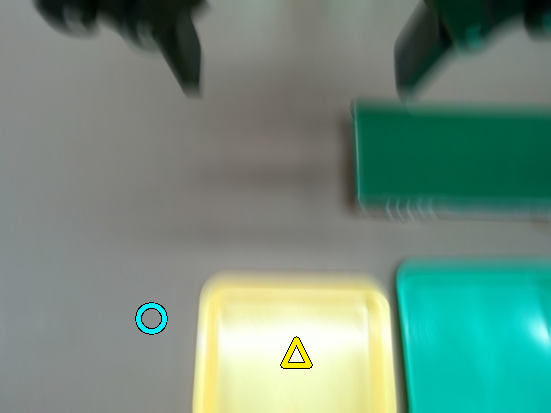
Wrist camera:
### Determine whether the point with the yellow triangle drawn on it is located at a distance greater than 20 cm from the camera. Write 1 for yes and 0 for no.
1

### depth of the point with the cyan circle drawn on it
48.1 cm

